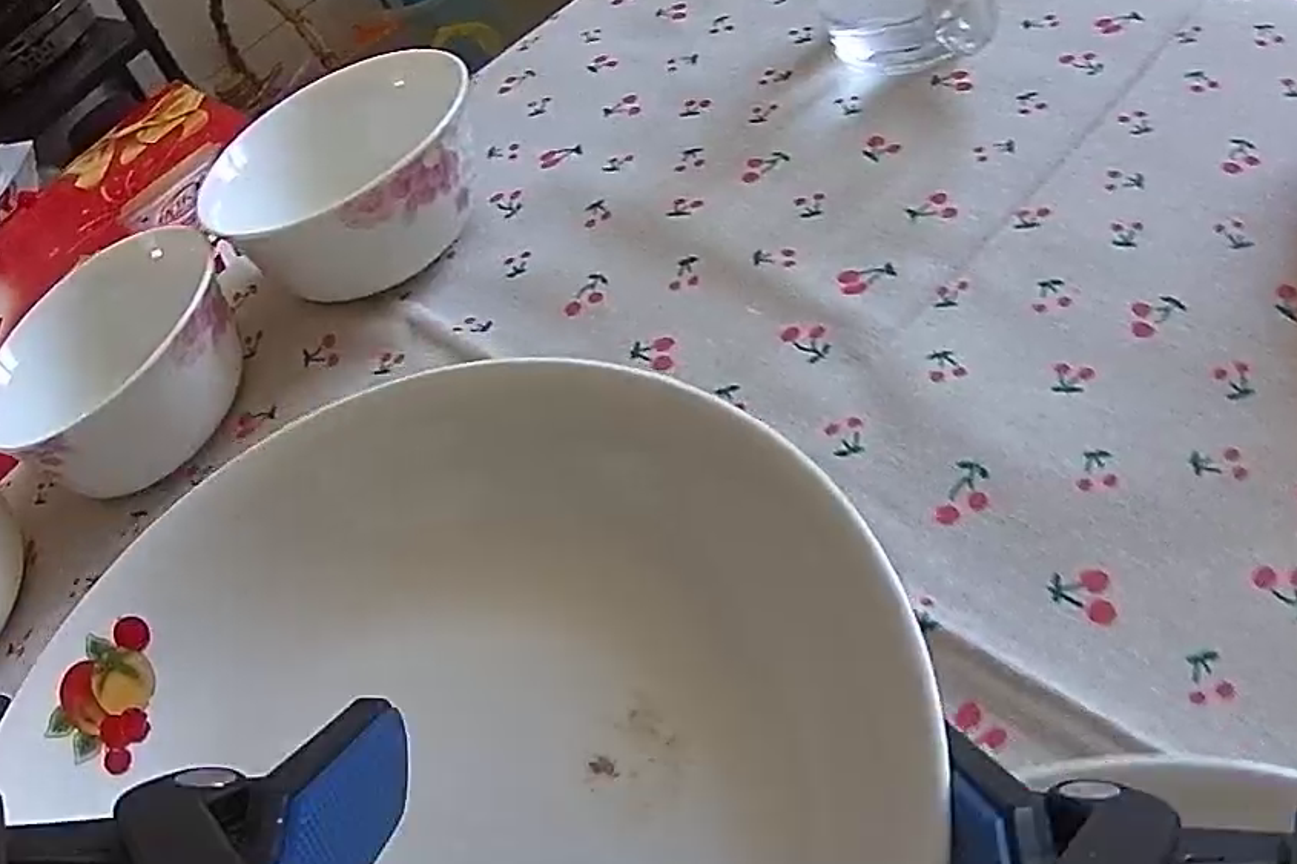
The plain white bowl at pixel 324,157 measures 8.7 cm across.
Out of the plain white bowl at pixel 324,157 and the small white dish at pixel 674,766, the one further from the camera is the plain white bowl.
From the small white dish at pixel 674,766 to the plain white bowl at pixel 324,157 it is 34.4 cm.
